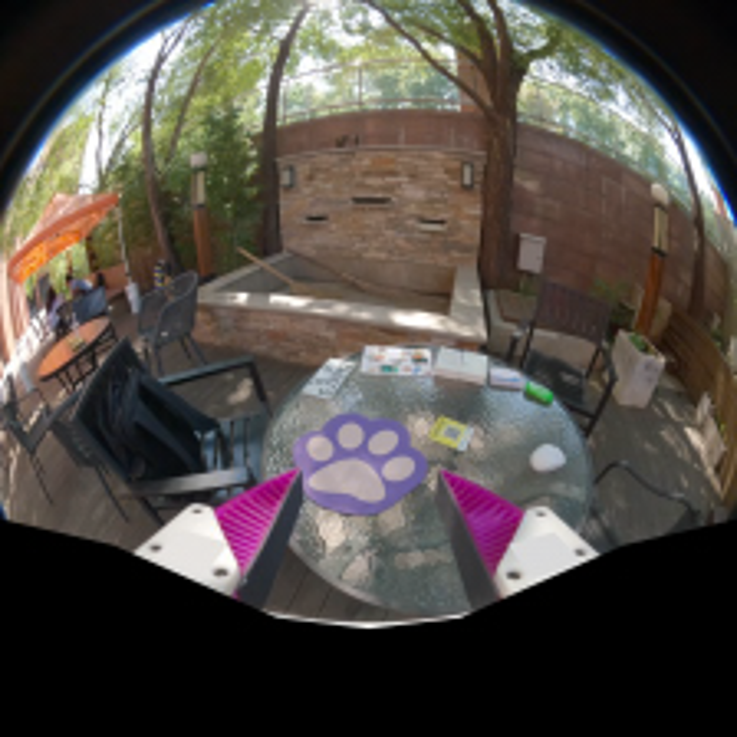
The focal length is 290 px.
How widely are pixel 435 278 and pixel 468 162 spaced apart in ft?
4.857

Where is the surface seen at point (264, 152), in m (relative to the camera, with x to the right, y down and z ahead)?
(-1.398, -2.883, 2.851)

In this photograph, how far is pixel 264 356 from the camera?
227.9 centimetres

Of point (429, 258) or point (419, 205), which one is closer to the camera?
point (419, 205)

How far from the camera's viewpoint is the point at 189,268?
3.673 m

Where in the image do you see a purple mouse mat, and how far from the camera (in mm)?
(363,458), 564 mm

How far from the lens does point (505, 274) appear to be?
120.72 inches

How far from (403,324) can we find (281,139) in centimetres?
353.1

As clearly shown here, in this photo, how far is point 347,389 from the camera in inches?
29.72

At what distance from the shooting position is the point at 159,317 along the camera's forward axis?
4.788ft

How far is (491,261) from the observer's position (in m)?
2.852

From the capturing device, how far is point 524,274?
3036 mm

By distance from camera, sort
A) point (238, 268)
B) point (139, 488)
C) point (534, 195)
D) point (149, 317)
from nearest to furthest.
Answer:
point (139, 488)
point (149, 317)
point (534, 195)
point (238, 268)

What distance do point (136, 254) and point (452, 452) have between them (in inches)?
234.62

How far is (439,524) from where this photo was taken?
43.7 centimetres

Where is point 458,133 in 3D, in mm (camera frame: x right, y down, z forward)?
(1064, -2769, 2394)

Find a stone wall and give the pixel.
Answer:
[370, 199]

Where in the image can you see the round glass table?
(314, 544)

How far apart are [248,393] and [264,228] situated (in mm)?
2752

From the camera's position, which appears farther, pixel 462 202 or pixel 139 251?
pixel 139 251
